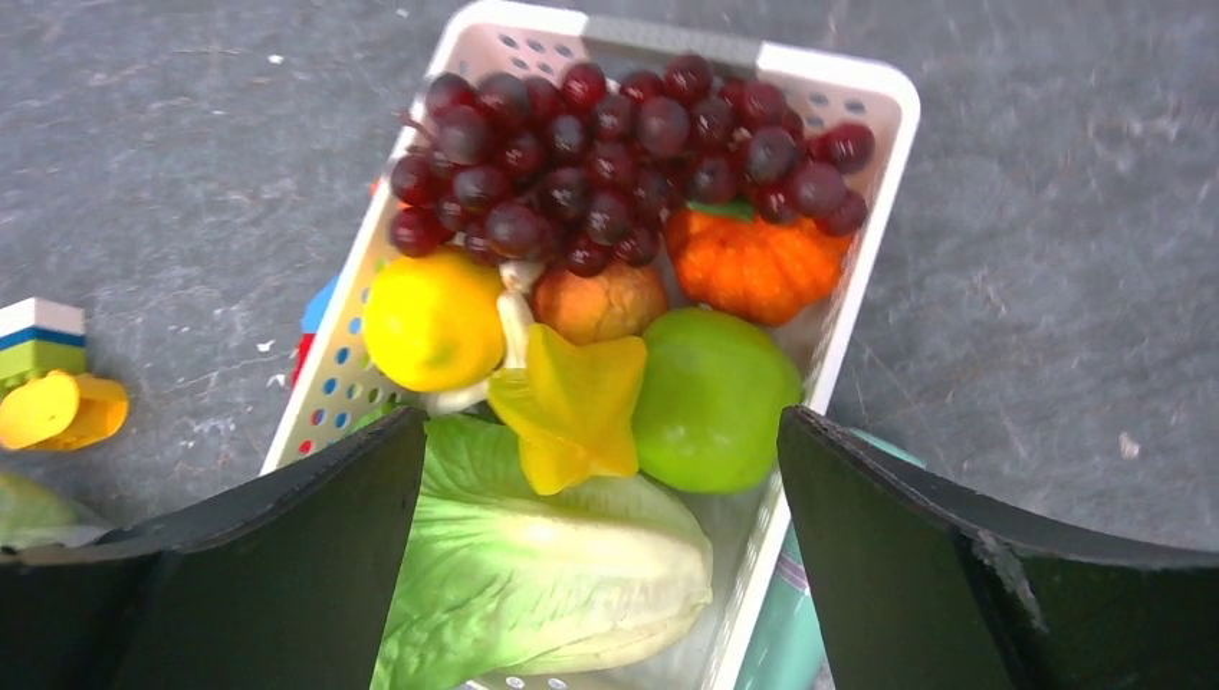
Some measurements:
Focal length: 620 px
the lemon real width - 0.058 metres
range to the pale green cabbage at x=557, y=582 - 0.225 metres
